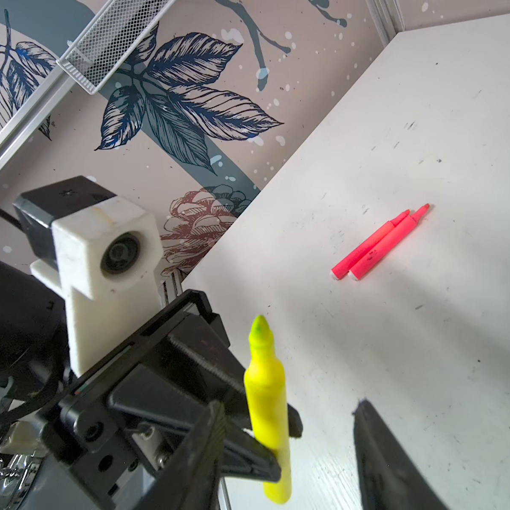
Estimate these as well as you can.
> What depth does the camera see the yellow pen at? Measure in centimetres. No need to be exact. Just the number.
10
> For this frame, decide whether the end effector is aligned with the yellow pen to within 2cm. Reply YES or NO.
YES.
